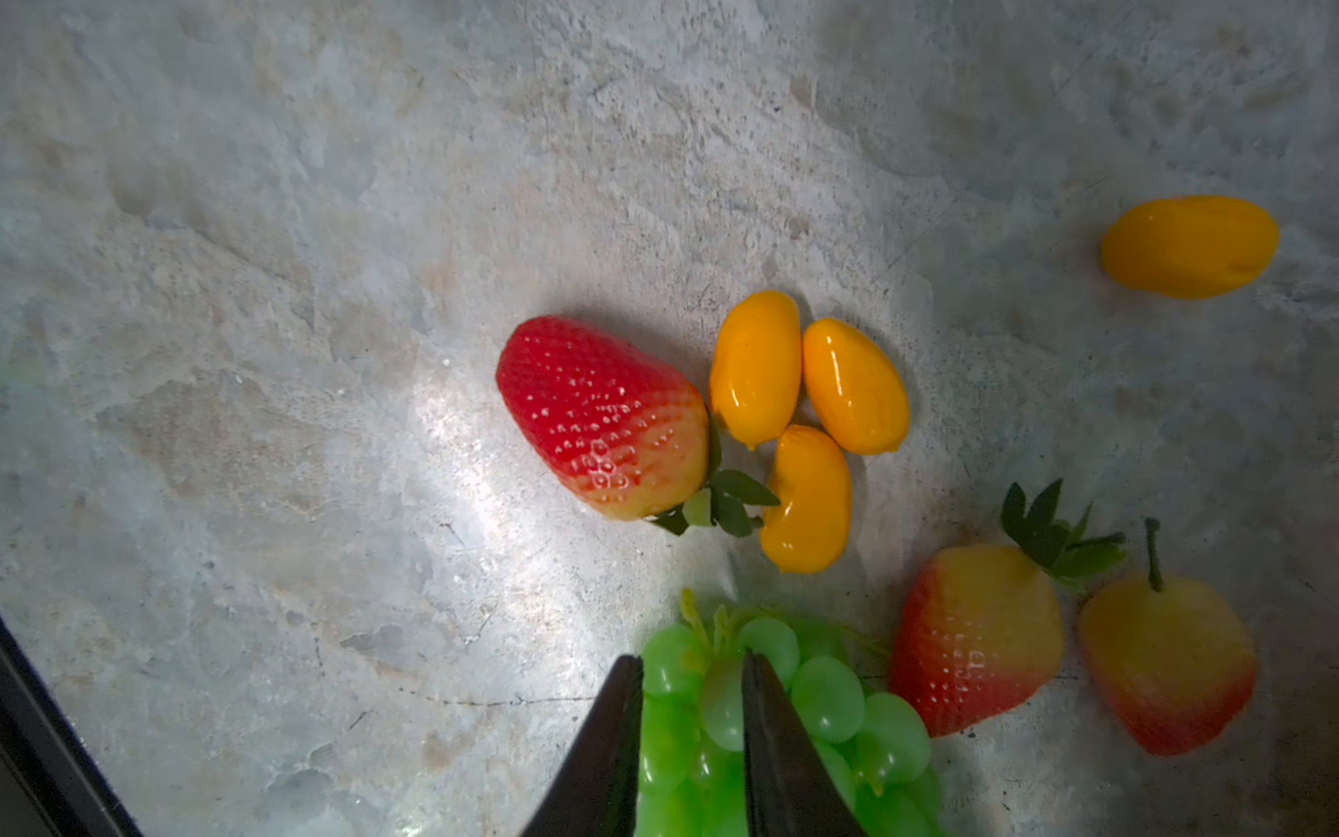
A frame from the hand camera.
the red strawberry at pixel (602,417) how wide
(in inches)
1.4 inches
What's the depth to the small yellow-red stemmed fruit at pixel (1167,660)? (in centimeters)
12.7 centimeters
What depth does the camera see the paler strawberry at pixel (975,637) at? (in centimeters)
12.3 centimeters
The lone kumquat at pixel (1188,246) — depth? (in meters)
0.121 meters
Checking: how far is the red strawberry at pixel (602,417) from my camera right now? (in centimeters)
11.0 centimeters
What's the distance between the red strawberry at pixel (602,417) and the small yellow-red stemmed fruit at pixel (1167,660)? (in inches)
6.4 inches
